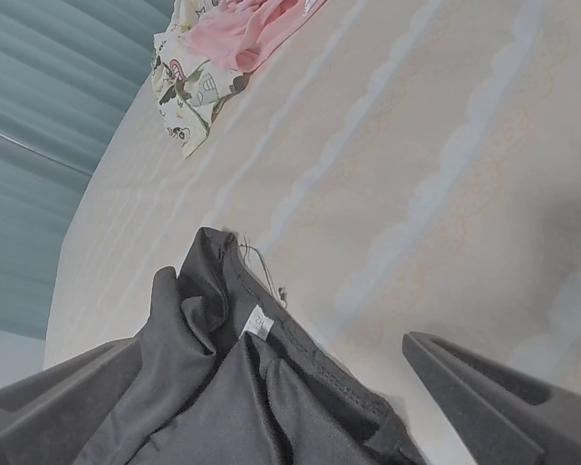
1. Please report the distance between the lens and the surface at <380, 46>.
7.0 inches
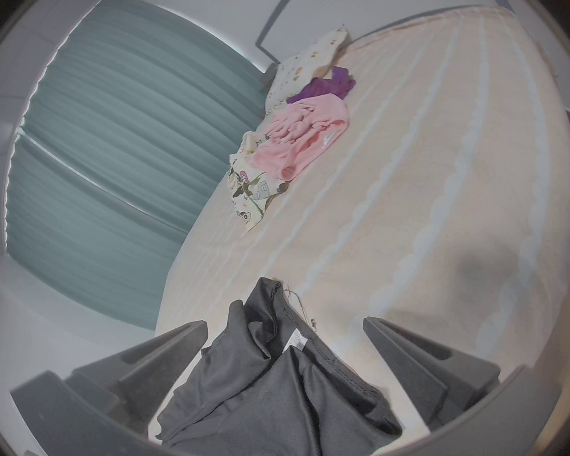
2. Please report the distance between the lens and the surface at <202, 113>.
49.8 inches
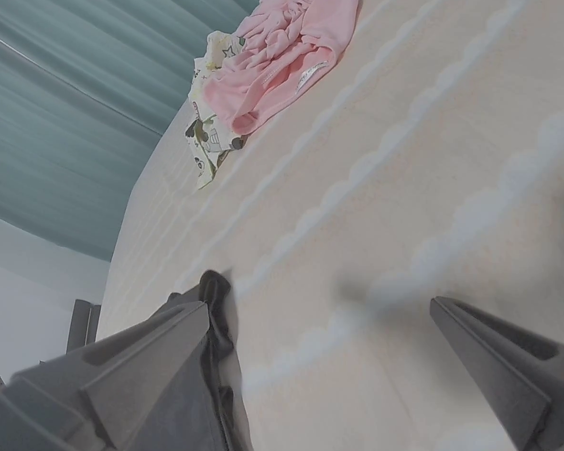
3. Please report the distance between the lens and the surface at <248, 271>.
8.5 inches
